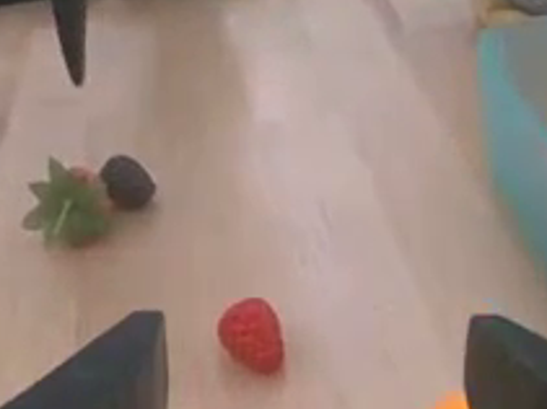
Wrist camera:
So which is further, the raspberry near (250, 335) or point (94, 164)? Point (94, 164).
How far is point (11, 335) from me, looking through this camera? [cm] 34.6 cm.
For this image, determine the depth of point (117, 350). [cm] 9.0 cm.
